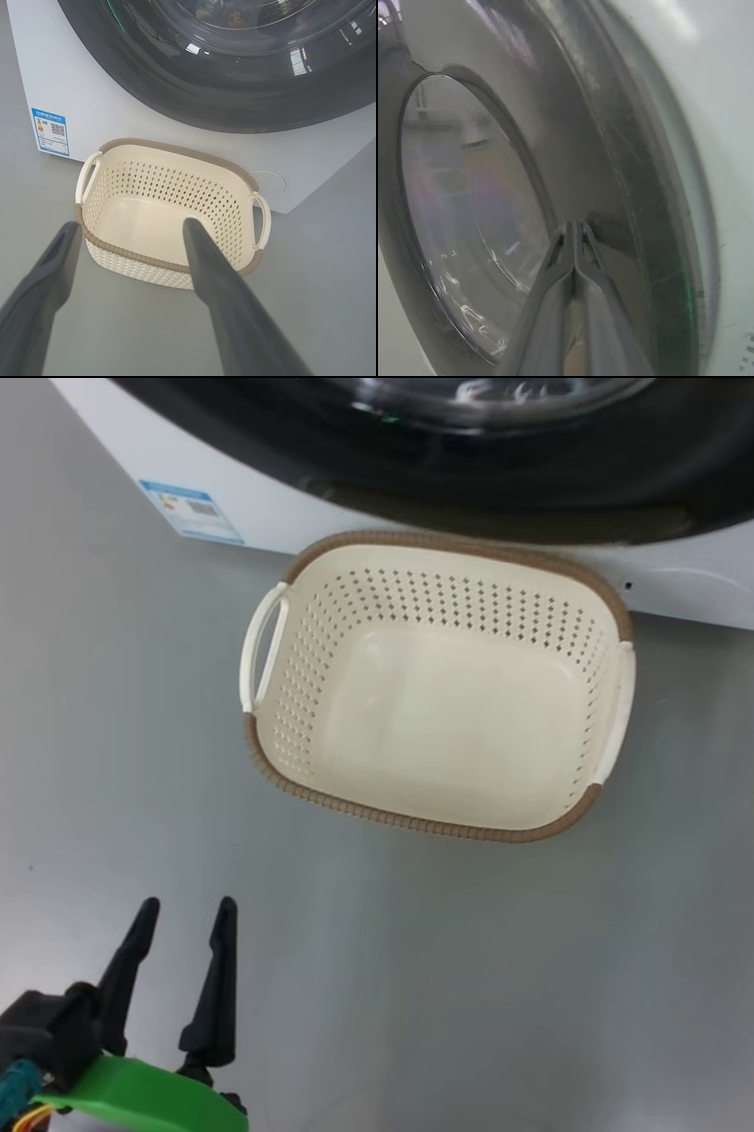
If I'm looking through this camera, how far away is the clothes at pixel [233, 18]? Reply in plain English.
From where the picture was taken, the clothes at pixel [233, 18] are about 319 mm away.
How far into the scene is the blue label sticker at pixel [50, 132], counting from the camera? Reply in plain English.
The blue label sticker at pixel [50, 132] has a depth from the camera of 457 mm.
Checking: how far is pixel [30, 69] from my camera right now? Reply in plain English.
Judging by eye, pixel [30, 69] is 359 mm from the camera.
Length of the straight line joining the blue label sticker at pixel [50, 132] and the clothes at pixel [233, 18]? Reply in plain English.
As the crow flies, the blue label sticker at pixel [50, 132] to the clothes at pixel [233, 18] is 365 mm.
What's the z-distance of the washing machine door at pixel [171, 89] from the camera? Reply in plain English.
Seen from the camera, the washing machine door at pixel [171, 89] lies at a depth of 345 mm.
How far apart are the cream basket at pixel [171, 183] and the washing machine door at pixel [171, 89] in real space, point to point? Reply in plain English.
Measured point to point, the cream basket at pixel [171, 183] and the washing machine door at pixel [171, 89] are 210 mm apart.
